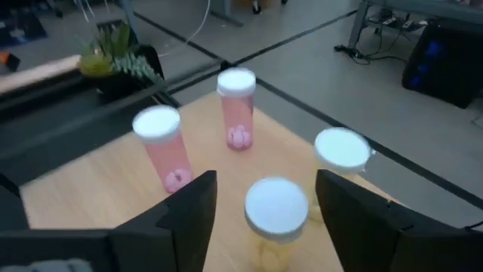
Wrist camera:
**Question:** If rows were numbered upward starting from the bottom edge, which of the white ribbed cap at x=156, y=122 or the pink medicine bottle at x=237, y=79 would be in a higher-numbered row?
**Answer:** The pink medicine bottle

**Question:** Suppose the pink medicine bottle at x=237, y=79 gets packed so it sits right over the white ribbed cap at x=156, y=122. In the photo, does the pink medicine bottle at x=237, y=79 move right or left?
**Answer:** Left

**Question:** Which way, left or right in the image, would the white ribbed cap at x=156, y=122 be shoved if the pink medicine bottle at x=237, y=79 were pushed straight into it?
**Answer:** Left

